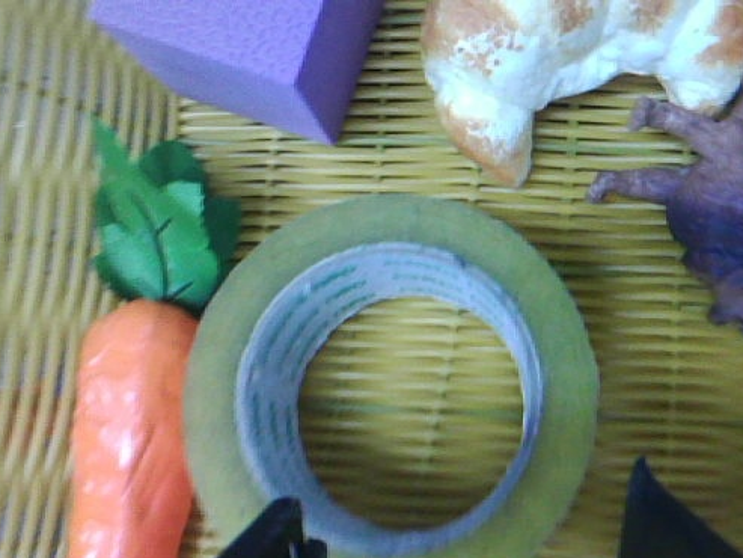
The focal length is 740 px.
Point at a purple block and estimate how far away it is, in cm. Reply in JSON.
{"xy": [279, 64], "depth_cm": 20.1}
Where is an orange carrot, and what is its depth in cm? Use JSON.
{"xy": [131, 478], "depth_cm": 21.5}
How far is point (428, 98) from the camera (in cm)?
26.4
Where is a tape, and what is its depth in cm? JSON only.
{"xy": [353, 255], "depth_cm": 20.7}
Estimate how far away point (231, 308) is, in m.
0.204
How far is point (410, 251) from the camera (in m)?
0.207
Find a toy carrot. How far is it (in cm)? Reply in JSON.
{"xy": [168, 233], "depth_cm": 22.4}
